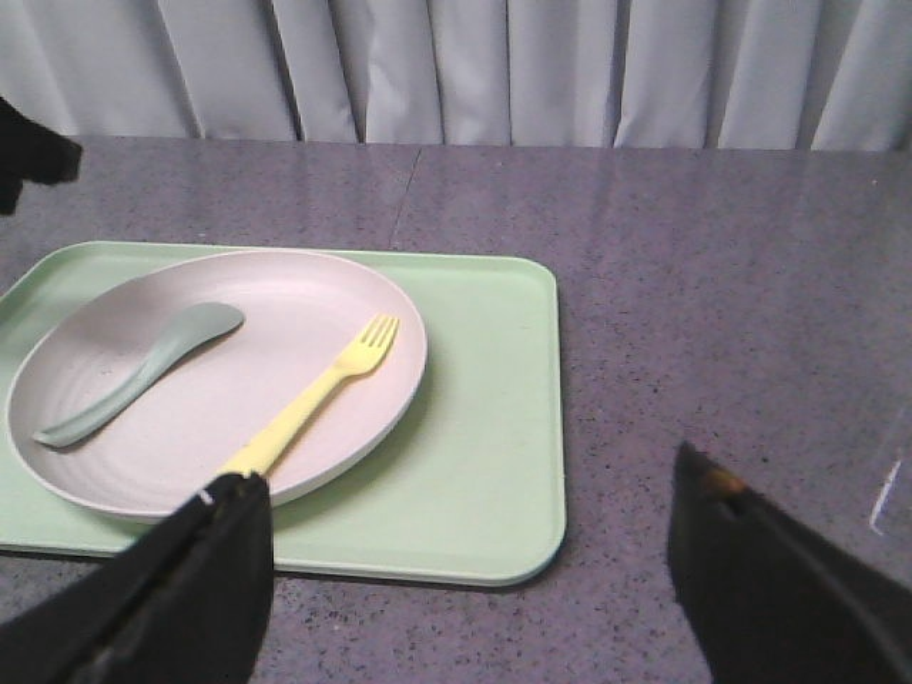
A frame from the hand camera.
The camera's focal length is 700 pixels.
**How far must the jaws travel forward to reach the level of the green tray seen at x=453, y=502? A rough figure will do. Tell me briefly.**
Around 0.19 m to go.

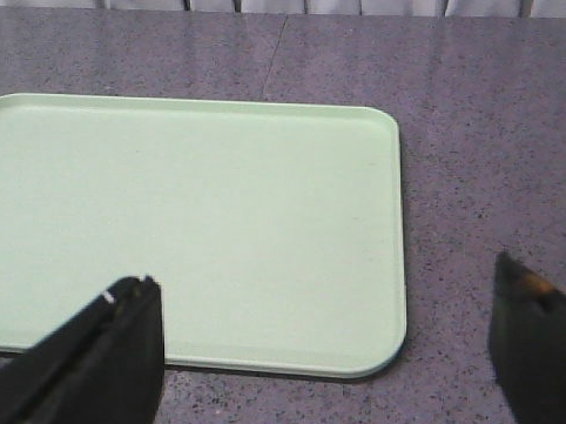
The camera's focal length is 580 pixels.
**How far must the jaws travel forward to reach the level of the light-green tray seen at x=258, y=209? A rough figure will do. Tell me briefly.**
Around 0.28 m to go.

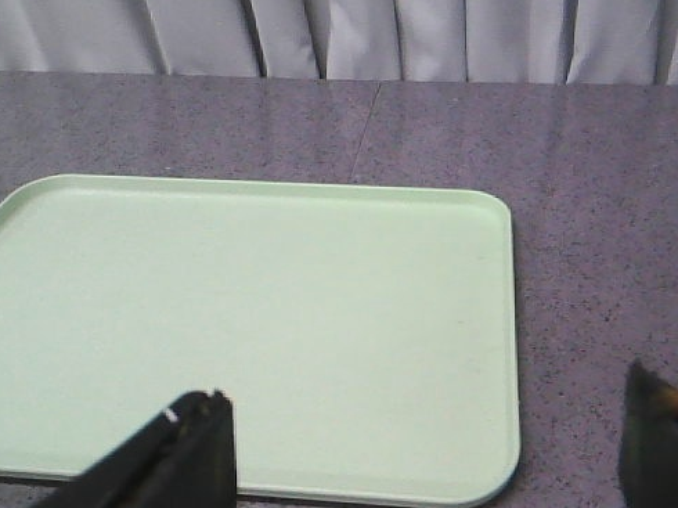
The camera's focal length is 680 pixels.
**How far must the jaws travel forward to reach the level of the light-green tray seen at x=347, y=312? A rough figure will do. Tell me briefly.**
Around 0.28 m to go.

